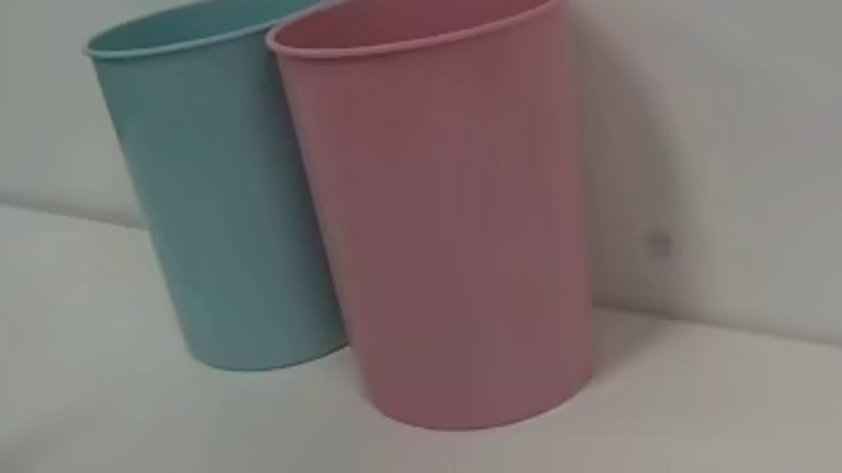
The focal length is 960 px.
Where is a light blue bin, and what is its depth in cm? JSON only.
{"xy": [205, 132], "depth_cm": 55.9}
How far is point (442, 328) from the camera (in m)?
0.51
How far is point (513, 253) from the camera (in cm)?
49.4
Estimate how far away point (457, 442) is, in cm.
52.8
